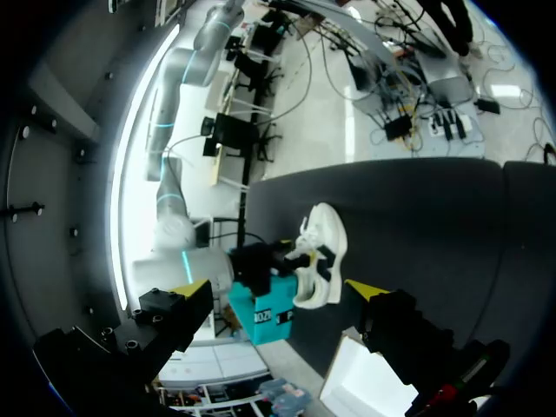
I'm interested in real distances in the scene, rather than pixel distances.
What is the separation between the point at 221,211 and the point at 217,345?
8.556ft

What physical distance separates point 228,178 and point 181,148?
3.471ft

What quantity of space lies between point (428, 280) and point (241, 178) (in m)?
3.375

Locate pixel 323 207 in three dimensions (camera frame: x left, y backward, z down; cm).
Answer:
(-12.0, -48.9, -1.8)

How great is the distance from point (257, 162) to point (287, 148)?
984 mm

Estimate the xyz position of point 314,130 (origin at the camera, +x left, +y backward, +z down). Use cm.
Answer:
(-37.1, -181.0, -89.4)

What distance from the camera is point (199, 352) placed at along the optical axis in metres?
2.364

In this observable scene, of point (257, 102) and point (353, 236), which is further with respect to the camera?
point (257, 102)

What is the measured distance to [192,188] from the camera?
2.945 metres

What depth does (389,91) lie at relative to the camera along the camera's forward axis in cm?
76.8

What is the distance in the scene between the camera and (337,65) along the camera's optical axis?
145.4 centimetres

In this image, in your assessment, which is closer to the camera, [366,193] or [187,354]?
[366,193]

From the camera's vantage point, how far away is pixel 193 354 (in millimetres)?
2269

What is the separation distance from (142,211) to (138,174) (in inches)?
26.28

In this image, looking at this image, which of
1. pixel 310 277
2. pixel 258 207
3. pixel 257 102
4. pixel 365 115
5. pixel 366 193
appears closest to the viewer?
pixel 366 193

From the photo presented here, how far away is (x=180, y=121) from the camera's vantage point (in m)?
2.703

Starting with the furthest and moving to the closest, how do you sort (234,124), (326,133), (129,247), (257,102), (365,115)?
(257,102) > (129,247) > (234,124) > (326,133) > (365,115)

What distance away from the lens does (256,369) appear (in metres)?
2.258

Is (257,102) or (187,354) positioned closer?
(187,354)

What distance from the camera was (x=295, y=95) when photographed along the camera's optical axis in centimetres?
216.7

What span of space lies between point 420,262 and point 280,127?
2613mm

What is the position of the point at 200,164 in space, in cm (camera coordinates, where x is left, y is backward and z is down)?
(140.7, -296.2, -87.3)

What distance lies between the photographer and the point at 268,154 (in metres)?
2.740
